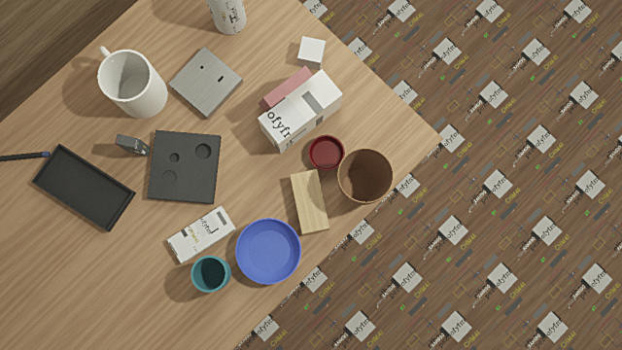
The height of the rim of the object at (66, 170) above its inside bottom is 1.1 cm.
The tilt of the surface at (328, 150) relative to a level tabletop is 0°.
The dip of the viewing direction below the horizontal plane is 81°.
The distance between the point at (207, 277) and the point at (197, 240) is 5.9 cm.
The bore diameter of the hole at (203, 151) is 2.6 cm.
